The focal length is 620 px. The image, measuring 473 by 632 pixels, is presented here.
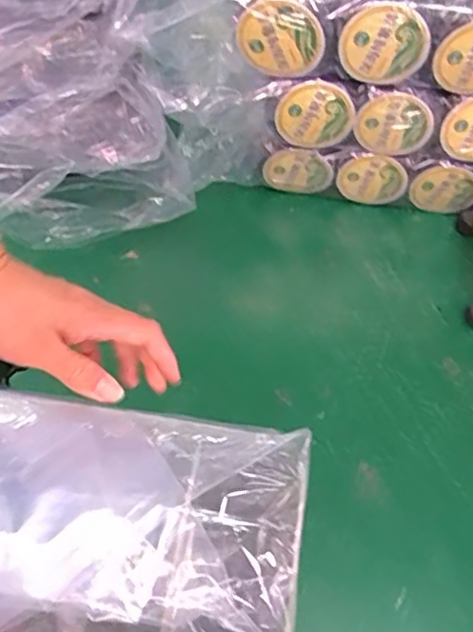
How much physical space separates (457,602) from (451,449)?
10.09 inches

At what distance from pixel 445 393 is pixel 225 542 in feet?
2.85

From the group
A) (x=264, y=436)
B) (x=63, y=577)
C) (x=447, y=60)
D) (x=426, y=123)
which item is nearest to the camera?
(x=63, y=577)

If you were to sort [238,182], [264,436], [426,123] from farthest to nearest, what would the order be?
[238,182], [426,123], [264,436]

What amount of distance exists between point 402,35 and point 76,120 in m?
0.66

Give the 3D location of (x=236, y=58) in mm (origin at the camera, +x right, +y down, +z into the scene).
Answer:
(1, -499, 1189)

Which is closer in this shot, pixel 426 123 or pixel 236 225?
pixel 426 123

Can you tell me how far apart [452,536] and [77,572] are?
0.82 meters

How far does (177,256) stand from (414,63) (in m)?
0.61

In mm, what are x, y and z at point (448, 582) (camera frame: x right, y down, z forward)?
(346, 434, 989)

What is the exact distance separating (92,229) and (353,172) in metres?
0.57

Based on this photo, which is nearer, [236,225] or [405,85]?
[405,85]

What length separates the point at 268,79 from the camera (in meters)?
1.16

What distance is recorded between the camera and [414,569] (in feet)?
3.29

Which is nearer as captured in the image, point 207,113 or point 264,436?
point 264,436

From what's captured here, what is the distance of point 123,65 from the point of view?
3.962ft

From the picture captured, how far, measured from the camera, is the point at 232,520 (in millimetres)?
407

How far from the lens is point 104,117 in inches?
51.08

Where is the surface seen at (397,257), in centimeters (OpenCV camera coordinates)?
(35.0, -12.8, 131.9)

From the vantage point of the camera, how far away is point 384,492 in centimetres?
106.6

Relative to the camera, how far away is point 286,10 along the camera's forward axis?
3.291 feet

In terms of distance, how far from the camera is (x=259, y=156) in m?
1.32

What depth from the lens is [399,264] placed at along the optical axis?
131.1cm
